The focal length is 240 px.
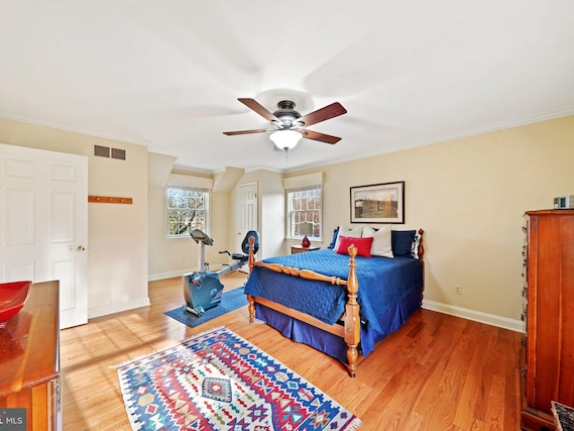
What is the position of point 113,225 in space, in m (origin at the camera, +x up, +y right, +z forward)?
(-0.14, -2.37, 3.25)

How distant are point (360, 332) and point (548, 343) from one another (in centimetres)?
117

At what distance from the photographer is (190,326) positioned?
285 cm

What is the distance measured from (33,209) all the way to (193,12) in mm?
2773

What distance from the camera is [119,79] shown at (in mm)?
1923

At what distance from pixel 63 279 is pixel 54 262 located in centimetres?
21

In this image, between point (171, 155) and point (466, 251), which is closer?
point (466, 251)

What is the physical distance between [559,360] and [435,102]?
7.03 feet

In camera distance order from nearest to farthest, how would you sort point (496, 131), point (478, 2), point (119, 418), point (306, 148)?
1. point (478, 2)
2. point (119, 418)
3. point (496, 131)
4. point (306, 148)

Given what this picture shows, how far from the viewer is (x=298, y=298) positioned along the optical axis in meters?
2.45

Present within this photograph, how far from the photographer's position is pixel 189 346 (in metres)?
2.41

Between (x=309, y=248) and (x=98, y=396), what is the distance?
11.9 ft

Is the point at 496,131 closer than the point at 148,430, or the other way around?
the point at 148,430

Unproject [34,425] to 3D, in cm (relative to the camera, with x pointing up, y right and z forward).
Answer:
(-58, -70, 65)

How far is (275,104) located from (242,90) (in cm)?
36

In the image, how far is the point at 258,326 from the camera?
2888 millimetres

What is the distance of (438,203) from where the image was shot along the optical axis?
3.42 metres

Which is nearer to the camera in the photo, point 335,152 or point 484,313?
point 484,313

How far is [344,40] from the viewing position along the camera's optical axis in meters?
1.55

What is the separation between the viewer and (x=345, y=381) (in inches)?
77.9

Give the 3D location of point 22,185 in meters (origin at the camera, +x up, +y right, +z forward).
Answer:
(0.32, -2.82, 2.51)

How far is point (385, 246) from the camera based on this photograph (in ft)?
11.3

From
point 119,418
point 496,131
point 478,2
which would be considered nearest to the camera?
point 478,2
